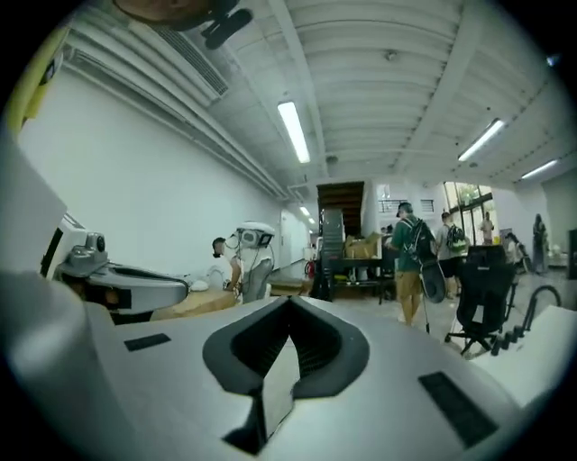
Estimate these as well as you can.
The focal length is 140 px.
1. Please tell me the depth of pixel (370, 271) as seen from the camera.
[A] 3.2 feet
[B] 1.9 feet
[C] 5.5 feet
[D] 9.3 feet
D
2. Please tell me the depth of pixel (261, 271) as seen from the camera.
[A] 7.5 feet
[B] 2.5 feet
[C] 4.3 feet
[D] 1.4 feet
C
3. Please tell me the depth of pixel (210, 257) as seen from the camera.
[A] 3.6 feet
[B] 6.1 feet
B
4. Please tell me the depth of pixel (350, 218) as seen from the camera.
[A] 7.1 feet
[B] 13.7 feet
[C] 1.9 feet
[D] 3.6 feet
B
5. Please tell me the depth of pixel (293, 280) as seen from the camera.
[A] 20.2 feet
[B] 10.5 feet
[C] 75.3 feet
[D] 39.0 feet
B
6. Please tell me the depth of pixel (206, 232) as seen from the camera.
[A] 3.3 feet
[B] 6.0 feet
B
